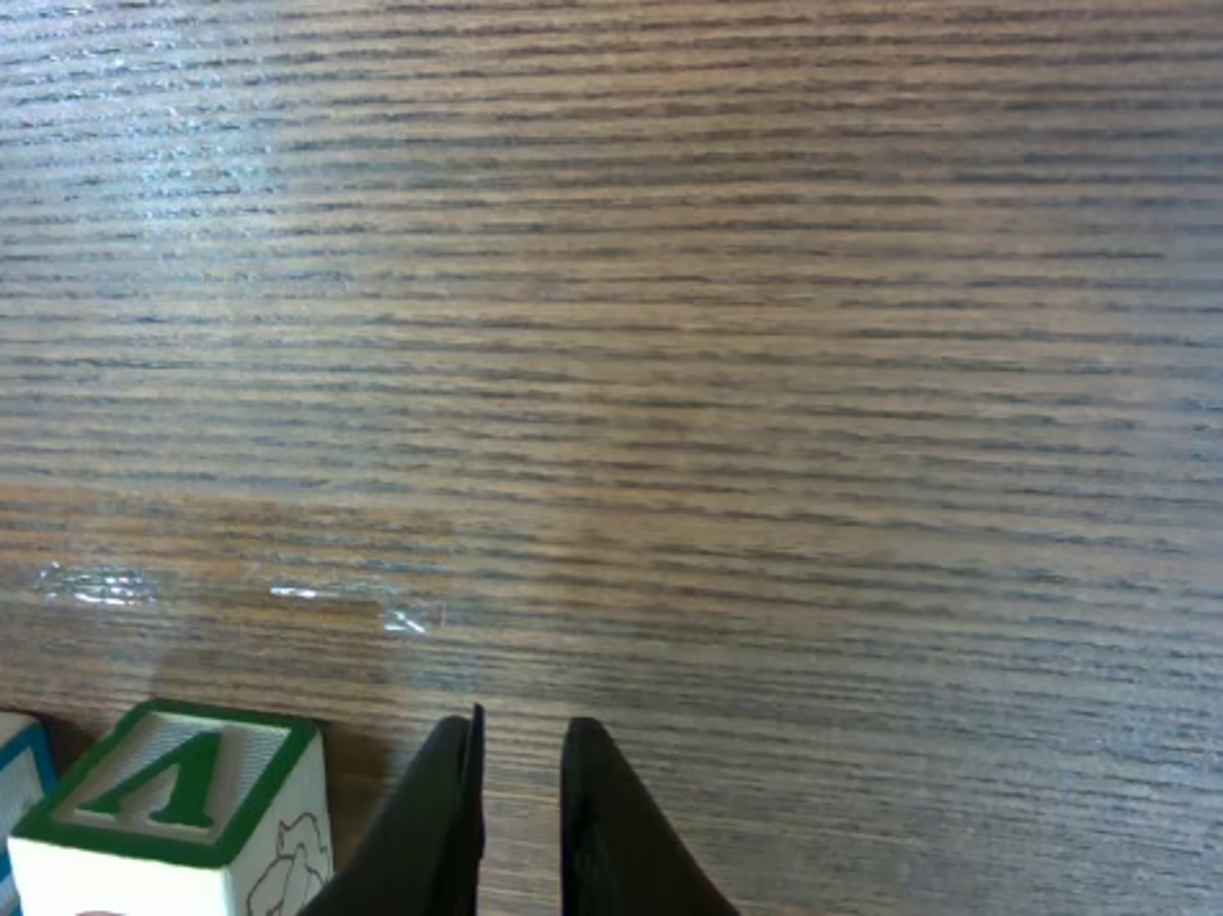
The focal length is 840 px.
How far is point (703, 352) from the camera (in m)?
0.10
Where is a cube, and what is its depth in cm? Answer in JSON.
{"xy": [176, 829], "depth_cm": 10.2}
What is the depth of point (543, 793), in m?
0.12
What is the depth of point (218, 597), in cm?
11.9
